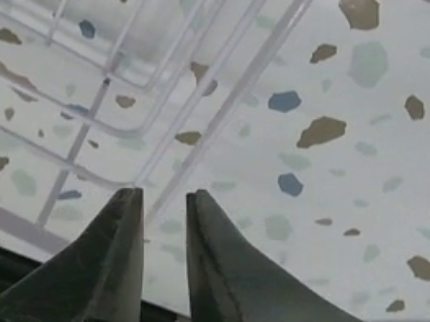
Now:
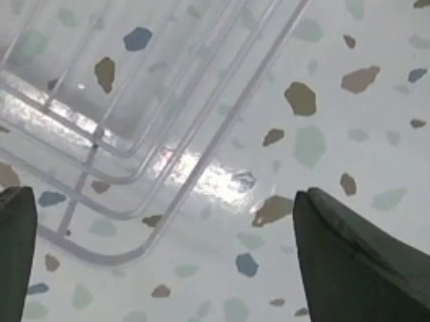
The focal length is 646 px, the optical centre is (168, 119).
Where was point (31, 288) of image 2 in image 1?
[65, 194]
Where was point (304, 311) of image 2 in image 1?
[354, 232]
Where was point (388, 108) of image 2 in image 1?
out of view
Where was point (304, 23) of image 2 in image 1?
out of view
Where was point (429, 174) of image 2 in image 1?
out of view
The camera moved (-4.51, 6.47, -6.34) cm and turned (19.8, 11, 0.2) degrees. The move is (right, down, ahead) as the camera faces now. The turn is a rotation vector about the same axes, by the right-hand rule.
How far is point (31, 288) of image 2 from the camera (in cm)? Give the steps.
Match in image 1: (65, 194)
Lens distortion: small
Without the rotation = (65, 194) rotated by (-19.8, -11, -0.2) degrees = (-88, 453)
Parallax in y = 453 - 288 = 165 px
Pixels from centre = 453 - 119 = 334 px
Depth = (focal length × move down - pixels from centre × move ahead) / parallax = (646 × 6.47 - 334 × (-6.34)) / 165 = (4179.62 - (-2117.56)) / 165 = 6297.18 / 165 = 38.2 cm
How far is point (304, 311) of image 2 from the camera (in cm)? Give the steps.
Match in image 1: (354, 232)
Lens distortion: small
Without the rotation = (354, 232) rotated by (-19.8, -11, -0.2) degrees = (240, 478)
Parallax in y = 478 - 311 = 167 px
Pixels from centre = 478 - 119 = 359 px
Depth = (focal length × move down - pixels from centre × move ahead) / parallax = (646 × 6.47 - 359 × (-6.34)) / 167 = (4179.62 - (-2276.06)) / 167 = 6455.68 / 167 = 38.7 cm
